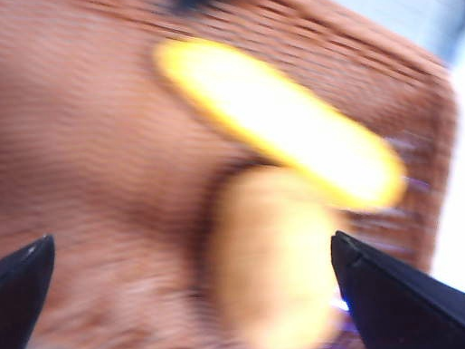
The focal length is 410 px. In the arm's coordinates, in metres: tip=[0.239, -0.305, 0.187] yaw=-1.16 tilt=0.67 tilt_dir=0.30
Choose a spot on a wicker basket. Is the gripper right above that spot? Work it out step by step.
Wicker basket: pixel (43, 126)
Going straight down, the gripper lands at: (179, 267)
Gap right in the image ≈ -0.073 m
Gap up in the image ≈ 0.071 m
Image right, in the arm's axes = (cos(yaw), sin(yaw)) = (cos(-1.16), sin(-1.16)) = (0.399, -0.917)
Image up, in the arm's axes = (-sin(yaw), cos(yaw)) = (0.917, 0.399)
Move = gap right × image right + gap up × image up = -0.073 × (0.399, -0.917) + 0.071 × (0.917, 0.399) = (0.036, 0.095) m
Goal = tip + move = (0.239, -0.305) + (0.036, 0.095) = (0.275, -0.210) m
Length of the move = √(0.036² + 0.095²) = 0.102 m
Lined up (within 0.02 m)? 0.102 ≥ 0.02, so no
